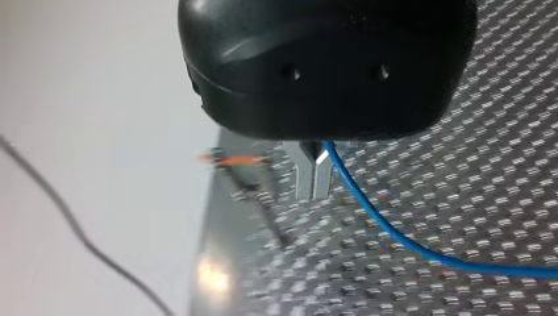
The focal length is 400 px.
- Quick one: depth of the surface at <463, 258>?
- About 33.1 cm from the camera.
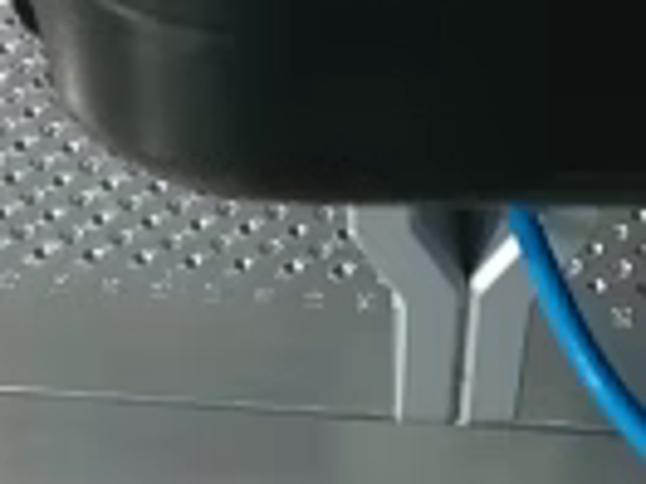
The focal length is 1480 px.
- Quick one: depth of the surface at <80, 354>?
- About 55.6 cm from the camera.
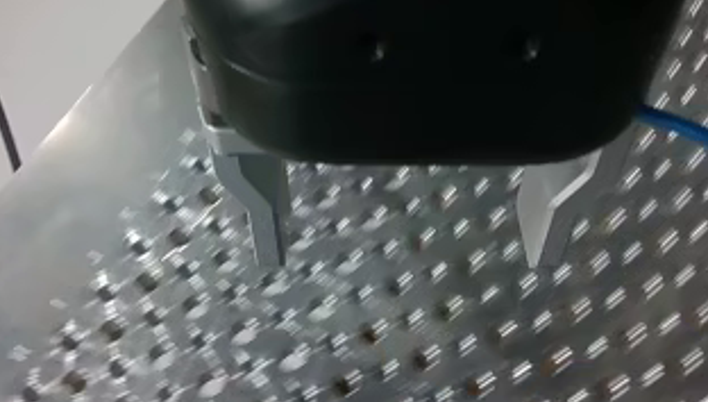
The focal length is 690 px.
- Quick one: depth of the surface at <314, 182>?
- About 26.9 cm from the camera.
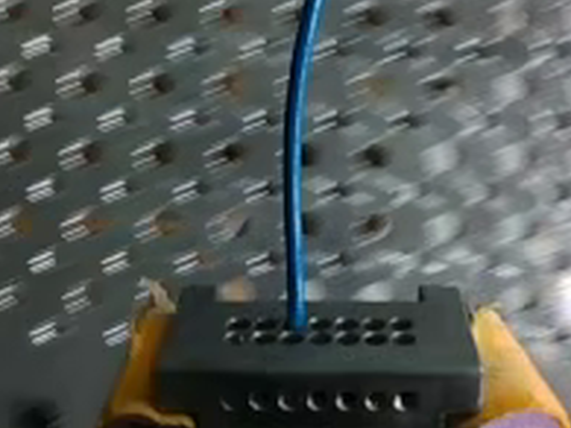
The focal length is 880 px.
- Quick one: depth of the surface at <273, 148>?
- About 24.4 cm from the camera.
